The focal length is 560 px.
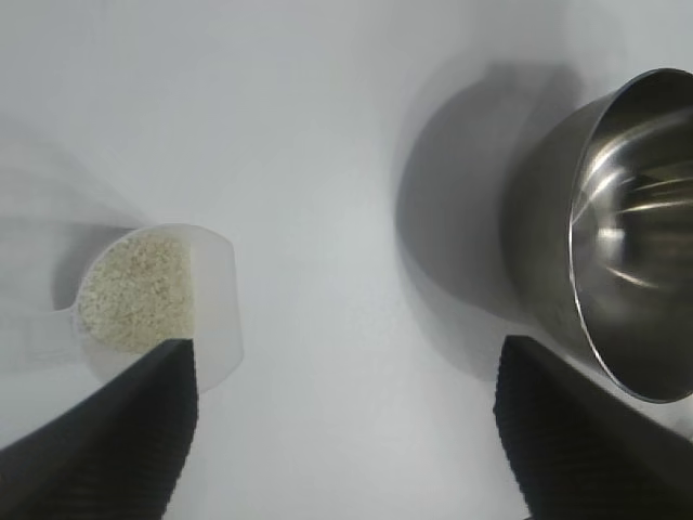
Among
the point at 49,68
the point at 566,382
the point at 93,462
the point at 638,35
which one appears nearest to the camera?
the point at 93,462

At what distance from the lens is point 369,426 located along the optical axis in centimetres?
37.3

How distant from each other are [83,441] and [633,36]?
521 mm

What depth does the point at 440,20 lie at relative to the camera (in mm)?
387

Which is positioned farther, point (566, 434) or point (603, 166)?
point (603, 166)

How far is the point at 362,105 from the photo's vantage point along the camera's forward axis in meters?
0.361

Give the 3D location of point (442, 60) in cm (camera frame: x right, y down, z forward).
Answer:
(6.1, -12.8, 38.8)

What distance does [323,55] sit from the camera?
34.8cm

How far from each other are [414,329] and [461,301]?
0.043 metres

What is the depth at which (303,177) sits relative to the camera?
0.343 metres

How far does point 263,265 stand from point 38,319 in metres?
0.118

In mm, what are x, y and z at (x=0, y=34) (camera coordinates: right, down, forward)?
(-166, -99, 265)

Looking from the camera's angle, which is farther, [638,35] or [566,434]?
[638,35]

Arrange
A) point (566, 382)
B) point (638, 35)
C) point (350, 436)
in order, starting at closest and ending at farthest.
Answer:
point (566, 382)
point (350, 436)
point (638, 35)

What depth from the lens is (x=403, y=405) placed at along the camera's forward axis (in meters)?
0.384

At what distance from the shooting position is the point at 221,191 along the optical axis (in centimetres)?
31.9

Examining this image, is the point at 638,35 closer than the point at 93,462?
No

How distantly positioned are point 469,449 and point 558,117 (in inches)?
10.33

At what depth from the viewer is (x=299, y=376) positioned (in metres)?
0.347

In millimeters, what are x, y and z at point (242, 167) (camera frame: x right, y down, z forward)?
(-65, -45, 324)

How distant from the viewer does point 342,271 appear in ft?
1.171

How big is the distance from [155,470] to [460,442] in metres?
0.344

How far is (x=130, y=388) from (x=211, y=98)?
0.815 ft
